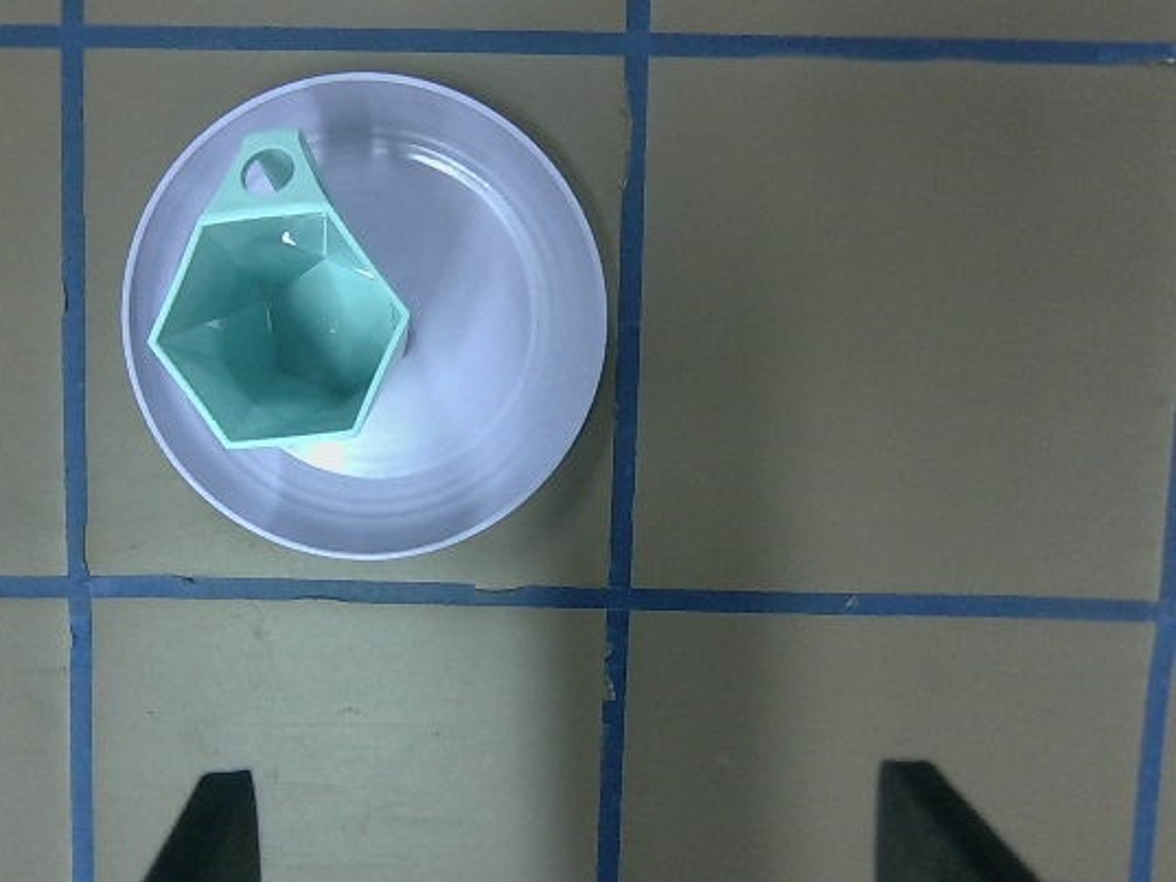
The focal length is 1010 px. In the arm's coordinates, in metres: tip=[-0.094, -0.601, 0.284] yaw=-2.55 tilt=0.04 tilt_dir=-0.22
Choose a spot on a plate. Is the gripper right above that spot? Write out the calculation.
Plate: pixel (500, 355)
Spot straight below the gripper: (526, 500)
Gap right in the picture: about -0.011 m
Gap up in the picture: about 0.065 m
Picture right, in the arm's axes = (cos(yaw), sin(yaw)) = (cos(-2.55), sin(-2.55)) = (-0.830, -0.558)
Picture up, in the arm's axes = (-sin(yaw), cos(yaw)) = (0.558, -0.830)
Move = gap right * picture right + gap up * picture up = -0.011 * (-0.830, -0.558) + 0.065 * (0.558, -0.830) = (0.045, -0.048) m
Goal = tip + move = (-0.094, -0.601) + (0.045, -0.048) = (-0.049, -0.649) m
Length of the move = sqrt(0.045^2 + (-0.048)^2) = 0.066 m
Lined up (within 0.02 m)? 0.066 >= 0.02, so no
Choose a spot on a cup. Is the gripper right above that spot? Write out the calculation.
Cup: pixel (277, 325)
Spot straight below the gripper: (526, 500)
Gap right in the picture: about -0.108 m
Gap up in the picture: about 0.079 m
Picture right, in the arm's axes = (cos(yaw), sin(yaw)) = (cos(-2.55), sin(-2.55)) = (-0.830, -0.558)
Picture up, in the arm's axes = (-sin(yaw), cos(yaw)) = (0.558, -0.830)
Move = gap right * picture right + gap up * picture up = -0.108 * (-0.830, -0.558) + 0.079 * (0.558, -0.830) = (0.134, -0.005) m
Goal = tip + move = (-0.094, -0.601) + (0.134, -0.005) = (0.040, -0.606) m
Length of the move = sqrt(0.134^2 + (-0.005)^2) = 0.134 m
Lined up (within 0.02 m)? 0.134 >= 0.02, so no
